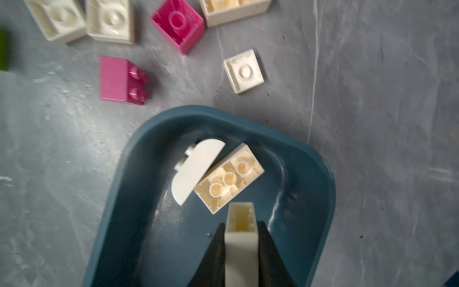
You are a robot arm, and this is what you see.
Question: What's the physical length of the cream white round-topped brick at (x=198, y=171)?
Answer: About 2.2 inches

Question: Say which is more distant from the camera: the shallow dark teal plastic bin or the upturned cream white rectangular brick at (x=229, y=177).
Answer: The upturned cream white rectangular brick

Question: Depth-wise, which is further back, the cream white studded plastic brick at (x=240, y=240) or the cream white round-topped brick at (x=198, y=171)?
Answer: The cream white round-topped brick

